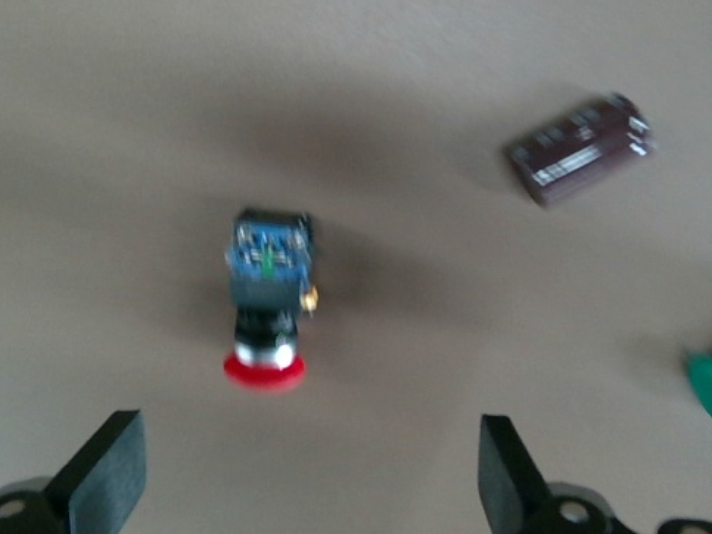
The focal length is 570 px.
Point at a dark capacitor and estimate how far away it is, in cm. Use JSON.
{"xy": [581, 149], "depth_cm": 23.8}
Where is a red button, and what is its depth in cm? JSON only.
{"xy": [269, 306], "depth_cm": 25.4}
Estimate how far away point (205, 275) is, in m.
0.279
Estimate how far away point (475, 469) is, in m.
0.307
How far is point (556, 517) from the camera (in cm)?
10.3
